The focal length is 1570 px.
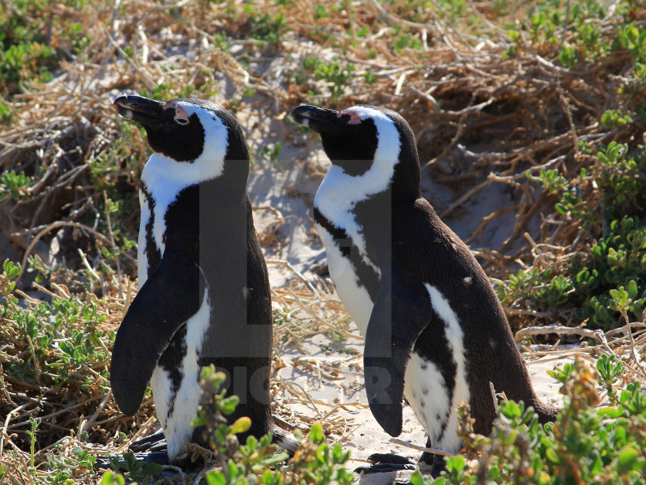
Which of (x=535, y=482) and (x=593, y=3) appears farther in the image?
(x=593, y=3)

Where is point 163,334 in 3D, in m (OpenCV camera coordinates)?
(-0.42, 0.24, 4.15)

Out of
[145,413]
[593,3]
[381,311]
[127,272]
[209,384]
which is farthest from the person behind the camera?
[593,3]

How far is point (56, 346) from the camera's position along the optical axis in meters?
5.28

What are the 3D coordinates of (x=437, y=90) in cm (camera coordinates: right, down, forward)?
(61, -80, 834)

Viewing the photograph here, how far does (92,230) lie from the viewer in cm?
687

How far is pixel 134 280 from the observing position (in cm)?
694

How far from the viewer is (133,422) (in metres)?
5.25

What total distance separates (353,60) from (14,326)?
12.1 feet

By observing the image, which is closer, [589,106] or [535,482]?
[535,482]

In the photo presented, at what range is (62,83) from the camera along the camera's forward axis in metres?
8.70

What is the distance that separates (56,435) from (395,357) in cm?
155

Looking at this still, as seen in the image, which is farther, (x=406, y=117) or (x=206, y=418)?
(x=406, y=117)

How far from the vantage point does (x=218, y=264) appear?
4.35 metres

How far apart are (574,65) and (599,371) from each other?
3.85m

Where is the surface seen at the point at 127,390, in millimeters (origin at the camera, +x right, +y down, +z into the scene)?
(-516, 389, 4120)

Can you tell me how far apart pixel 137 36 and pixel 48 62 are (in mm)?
843

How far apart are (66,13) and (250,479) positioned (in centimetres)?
768

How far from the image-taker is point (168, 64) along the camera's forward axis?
864cm

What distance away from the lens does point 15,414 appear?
507cm

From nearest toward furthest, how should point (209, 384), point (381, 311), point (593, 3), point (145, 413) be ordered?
1. point (209, 384)
2. point (381, 311)
3. point (145, 413)
4. point (593, 3)

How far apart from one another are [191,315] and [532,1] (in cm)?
661

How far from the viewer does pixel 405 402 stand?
542 cm
